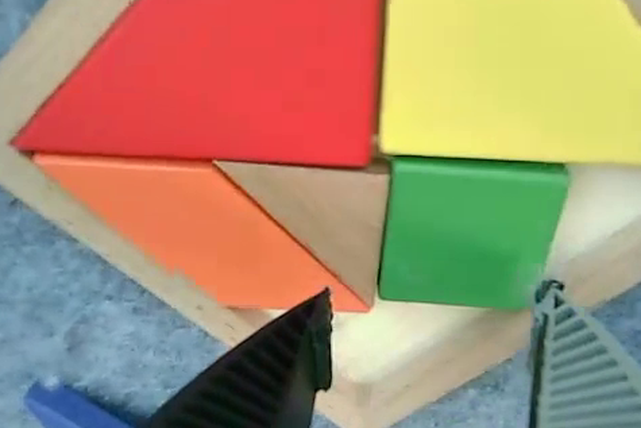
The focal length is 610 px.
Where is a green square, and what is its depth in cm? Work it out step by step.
Position in the image: (470, 227)
Endpoints: (384, 225), (554, 238)
Size in the image = √((554 − 384)² + (238 − 225)²) = 170 px
Physical size ≈ 3.5 cm
Distance = focal length × physical size / size in the image = 610 × 3.5 / 170 = 12.6 cm
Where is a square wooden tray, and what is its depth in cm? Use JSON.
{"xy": [402, 382], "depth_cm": 15.7}
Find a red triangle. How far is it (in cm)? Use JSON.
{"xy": [247, 45], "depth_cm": 10.6}
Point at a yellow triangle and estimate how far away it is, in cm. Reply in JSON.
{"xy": [517, 31], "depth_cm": 10.6}
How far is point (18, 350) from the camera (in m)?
0.159
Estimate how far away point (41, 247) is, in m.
0.142
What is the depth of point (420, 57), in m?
0.108
